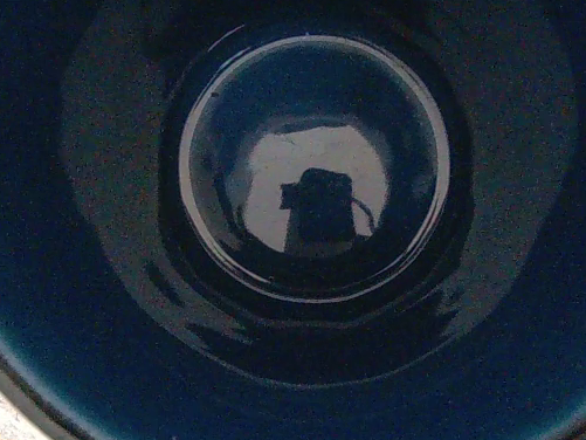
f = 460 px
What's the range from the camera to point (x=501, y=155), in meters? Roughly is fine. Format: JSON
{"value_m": 0.09}
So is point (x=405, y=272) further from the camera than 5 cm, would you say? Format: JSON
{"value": true}
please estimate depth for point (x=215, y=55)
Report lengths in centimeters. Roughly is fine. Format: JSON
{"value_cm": 12}
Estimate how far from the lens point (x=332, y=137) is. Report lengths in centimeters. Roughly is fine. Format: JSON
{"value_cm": 12}
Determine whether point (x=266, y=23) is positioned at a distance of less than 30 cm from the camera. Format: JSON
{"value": true}
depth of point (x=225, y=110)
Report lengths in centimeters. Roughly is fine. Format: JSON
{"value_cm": 12}
